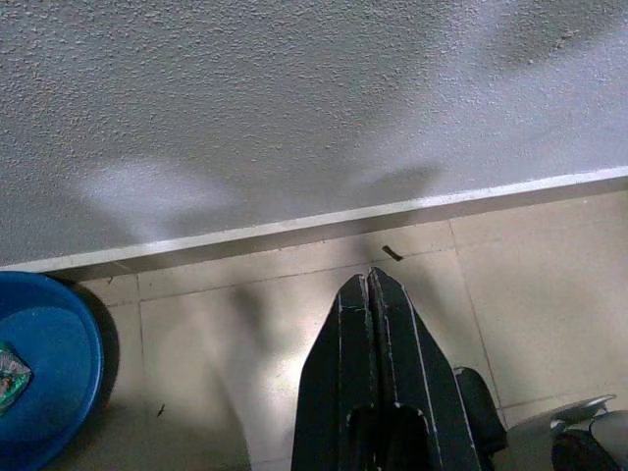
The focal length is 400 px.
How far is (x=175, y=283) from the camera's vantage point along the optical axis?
71.4cm

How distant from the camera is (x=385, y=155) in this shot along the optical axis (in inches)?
18.32

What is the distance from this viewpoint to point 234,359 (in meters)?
0.688

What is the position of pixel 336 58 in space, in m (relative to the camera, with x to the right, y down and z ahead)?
(0.015, -0.126, 0.284)

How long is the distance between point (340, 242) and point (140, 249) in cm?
34.8

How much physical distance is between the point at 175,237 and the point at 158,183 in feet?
0.678

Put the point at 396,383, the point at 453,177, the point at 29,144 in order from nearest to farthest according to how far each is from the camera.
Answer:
the point at 396,383 → the point at 29,144 → the point at 453,177

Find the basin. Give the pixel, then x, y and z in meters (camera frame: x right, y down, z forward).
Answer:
[40, 361], at (-0.453, 0.210, 0.651)

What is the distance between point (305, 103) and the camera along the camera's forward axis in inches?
13.12

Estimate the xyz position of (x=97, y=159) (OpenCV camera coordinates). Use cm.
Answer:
(-19.7, -6.8, 35.8)

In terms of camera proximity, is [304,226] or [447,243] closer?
[304,226]

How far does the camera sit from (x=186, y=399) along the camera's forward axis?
0.666 m

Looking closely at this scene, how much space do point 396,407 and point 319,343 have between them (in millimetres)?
23

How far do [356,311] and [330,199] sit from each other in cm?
49.9

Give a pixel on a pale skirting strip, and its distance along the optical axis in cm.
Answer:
(324, 220), 63.5 cm

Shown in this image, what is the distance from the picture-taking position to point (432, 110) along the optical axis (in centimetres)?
38.3

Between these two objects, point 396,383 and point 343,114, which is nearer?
point 396,383

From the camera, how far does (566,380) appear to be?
70.4 cm

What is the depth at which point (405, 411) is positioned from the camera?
66 mm
